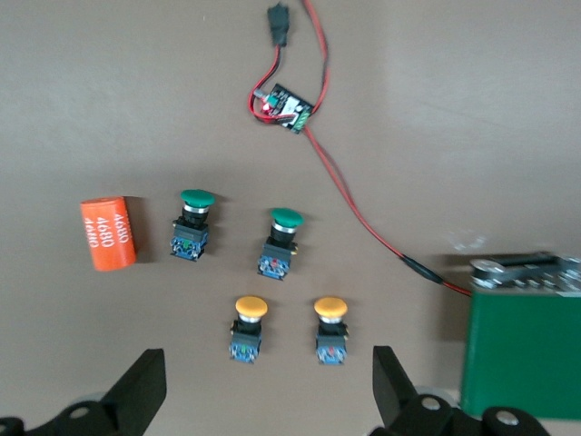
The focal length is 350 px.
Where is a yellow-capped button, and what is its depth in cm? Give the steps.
Position in the image: (331, 308)
Edges: (314, 307), (347, 307)
Span in pixels = 347 - 314 = 33 px
Actual span: about 3.9 cm
Depth = focal length * actual span / span in pixels = 350 * 3.9 / 33 = 41.4 cm
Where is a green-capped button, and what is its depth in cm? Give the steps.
Position in the image: (289, 218)
Edges: (270, 213), (303, 222)
Span in pixels = sqrt((303 - 270)^2 + (222 - 213)^2) = 34 px
Actual span: about 3.8 cm
Depth = focal length * actual span / span in pixels = 350 * 3.8 / 34 = 39.1 cm
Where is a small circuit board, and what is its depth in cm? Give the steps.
Position in the image: (281, 102)
Edges: (266, 96), (306, 120)
Span in pixels = sqrt((306 - 266)^2 + (120 - 96)^2) = 47 px
Actual span: about 5.0 cm
Depth = focal length * actual span / span in pixels = 350 * 5.0 / 47 = 37.2 cm
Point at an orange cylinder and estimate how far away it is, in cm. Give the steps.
Position in the image: (107, 229)
Edges: (101, 198), (116, 269)
Span in pixels = sqrt((116 - 101)^2 + (269 - 198)^2) = 73 px
Actual span: about 8.4 cm
Depth = focal length * actual span / span in pixels = 350 * 8.4 / 73 = 40.3 cm
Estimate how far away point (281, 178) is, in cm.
41.1
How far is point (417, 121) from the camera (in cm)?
38.6
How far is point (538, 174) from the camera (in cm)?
39.1
